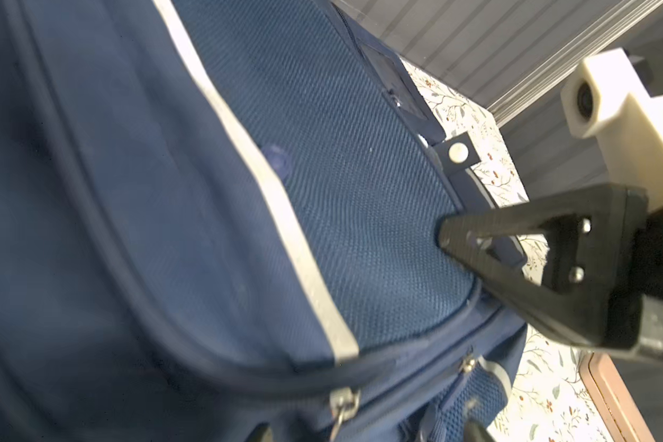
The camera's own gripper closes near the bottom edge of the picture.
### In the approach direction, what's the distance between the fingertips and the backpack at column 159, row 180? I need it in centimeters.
Around 4.6 cm.

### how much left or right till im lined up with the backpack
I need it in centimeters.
Left: 6.5 cm.

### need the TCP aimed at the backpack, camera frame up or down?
Up.

